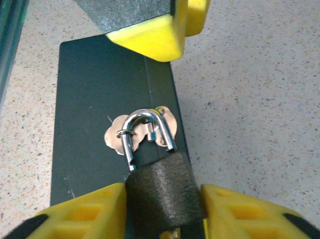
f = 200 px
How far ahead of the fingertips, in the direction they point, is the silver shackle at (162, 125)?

1.9 centimeters from the fingertips.

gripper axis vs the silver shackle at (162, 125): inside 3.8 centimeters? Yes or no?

Yes

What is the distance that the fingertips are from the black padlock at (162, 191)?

About 1.2 centimeters straight-line.

